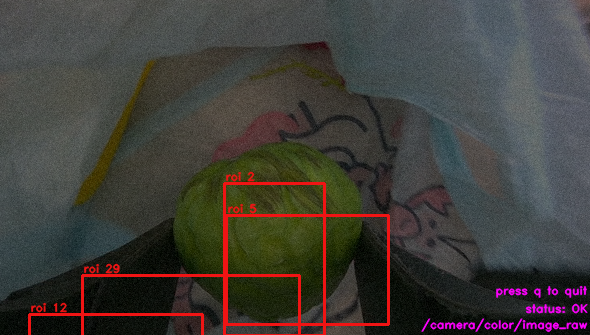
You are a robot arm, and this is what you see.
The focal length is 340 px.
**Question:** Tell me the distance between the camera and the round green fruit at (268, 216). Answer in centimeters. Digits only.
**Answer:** 10.6

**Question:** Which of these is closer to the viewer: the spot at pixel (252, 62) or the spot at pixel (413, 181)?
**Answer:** spot at pixel (413, 181)

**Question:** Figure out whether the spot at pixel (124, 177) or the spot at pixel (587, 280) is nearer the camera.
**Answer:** spot at pixel (587, 280)

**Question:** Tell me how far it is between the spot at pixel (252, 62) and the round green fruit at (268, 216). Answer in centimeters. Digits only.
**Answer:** 14.7

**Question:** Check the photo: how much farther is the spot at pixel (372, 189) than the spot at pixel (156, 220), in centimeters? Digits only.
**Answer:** 3.8

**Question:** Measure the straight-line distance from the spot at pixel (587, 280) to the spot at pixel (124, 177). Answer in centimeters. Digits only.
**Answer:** 24.2

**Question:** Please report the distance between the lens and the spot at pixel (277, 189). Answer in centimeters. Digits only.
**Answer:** 11.2

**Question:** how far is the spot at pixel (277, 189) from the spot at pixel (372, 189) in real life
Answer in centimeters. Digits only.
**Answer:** 14.9

